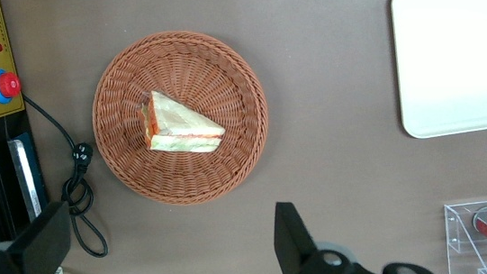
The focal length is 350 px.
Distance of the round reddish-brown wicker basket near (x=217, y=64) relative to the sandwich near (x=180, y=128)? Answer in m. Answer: around 0.136 m
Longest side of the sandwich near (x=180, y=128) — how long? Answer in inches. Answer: around 5.3 in
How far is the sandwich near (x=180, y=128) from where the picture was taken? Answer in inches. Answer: around 20.5 in
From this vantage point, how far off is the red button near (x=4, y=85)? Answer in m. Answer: around 0.563 m
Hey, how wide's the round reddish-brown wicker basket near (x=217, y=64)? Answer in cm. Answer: around 28.9 cm
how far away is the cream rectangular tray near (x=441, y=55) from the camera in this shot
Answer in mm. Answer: around 584 mm
